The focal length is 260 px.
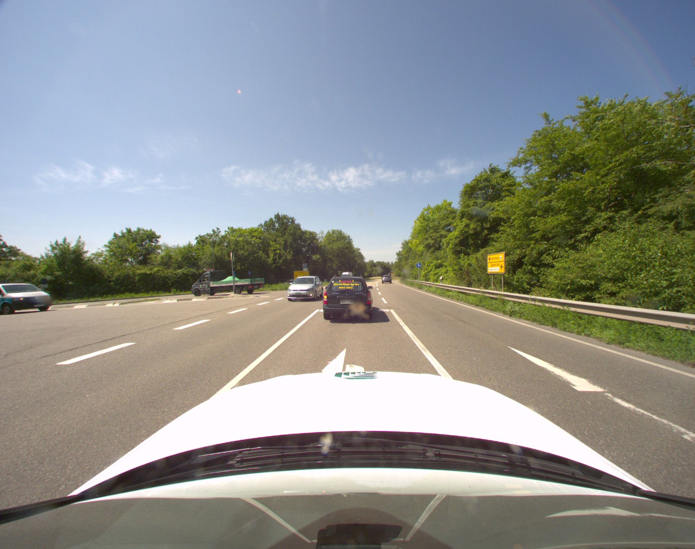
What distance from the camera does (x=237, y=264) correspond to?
1631 inches

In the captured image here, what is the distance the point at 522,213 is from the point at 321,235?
62.3 m

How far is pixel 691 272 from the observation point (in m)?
5.96

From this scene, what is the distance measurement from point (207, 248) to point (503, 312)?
43399 millimetres

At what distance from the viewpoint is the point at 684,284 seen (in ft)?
20.7

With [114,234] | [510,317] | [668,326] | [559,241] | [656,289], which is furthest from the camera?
[114,234]

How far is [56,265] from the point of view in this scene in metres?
30.0

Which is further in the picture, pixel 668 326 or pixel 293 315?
pixel 293 315

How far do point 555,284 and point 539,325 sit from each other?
10.7 feet

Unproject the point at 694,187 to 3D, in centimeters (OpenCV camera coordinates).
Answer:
(1029, -255, 782)

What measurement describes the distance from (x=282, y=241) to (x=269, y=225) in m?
4.60

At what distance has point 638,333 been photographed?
5179 millimetres

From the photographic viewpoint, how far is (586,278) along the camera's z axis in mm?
9653

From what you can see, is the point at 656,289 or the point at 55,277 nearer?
the point at 656,289

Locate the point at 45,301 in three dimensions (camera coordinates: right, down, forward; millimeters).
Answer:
(-20528, 1882, 17413)

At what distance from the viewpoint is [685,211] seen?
6509 mm

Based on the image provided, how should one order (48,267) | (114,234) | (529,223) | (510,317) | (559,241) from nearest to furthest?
(510,317) < (559,241) < (529,223) < (48,267) < (114,234)

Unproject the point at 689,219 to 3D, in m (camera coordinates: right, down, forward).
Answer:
(9.70, -1.50, 7.49)

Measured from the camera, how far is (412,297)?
16302 millimetres

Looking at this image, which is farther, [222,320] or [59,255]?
[59,255]

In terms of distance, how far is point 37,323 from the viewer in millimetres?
10083

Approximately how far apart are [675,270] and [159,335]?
1258 cm

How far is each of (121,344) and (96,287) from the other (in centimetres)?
3594
